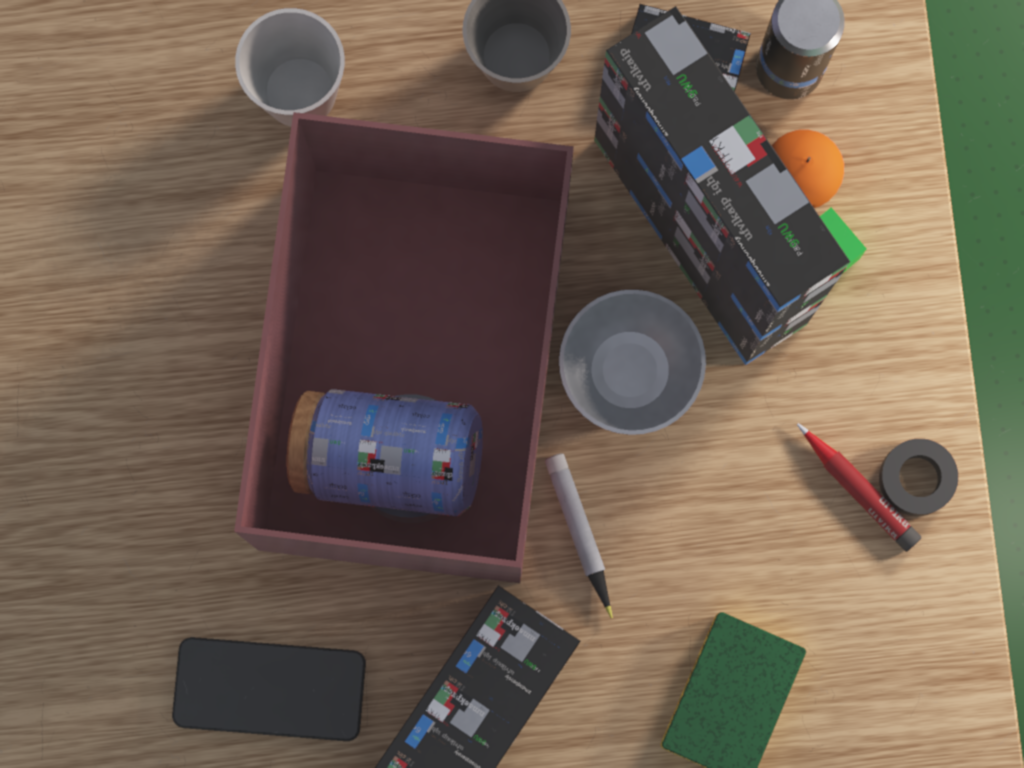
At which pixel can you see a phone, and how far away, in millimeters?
(269, 689), 1930 millimeters

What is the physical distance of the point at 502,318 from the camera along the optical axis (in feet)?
6.478

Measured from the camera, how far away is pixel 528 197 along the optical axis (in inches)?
78.26

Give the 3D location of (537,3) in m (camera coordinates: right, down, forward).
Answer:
(0.019, -0.290, 1.964)

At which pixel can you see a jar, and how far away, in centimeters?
(385,451), 182.5 centimeters

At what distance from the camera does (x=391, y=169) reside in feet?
6.405

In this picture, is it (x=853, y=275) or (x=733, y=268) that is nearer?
(x=733, y=268)

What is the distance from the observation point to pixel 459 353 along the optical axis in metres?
1.971

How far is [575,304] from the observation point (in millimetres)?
1979

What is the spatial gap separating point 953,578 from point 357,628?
452mm

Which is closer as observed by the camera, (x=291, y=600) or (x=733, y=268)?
(x=733, y=268)

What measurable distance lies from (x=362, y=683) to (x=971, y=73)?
3.595 ft

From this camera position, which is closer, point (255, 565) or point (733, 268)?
point (733, 268)

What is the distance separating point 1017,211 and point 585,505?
0.881 metres

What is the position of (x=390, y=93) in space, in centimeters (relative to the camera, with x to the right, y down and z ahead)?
(-9.4, -22.6, 200.3)

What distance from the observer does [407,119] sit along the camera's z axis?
78.73 inches

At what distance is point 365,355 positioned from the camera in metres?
1.971

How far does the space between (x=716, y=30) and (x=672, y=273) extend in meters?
0.190

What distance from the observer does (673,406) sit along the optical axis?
1947mm
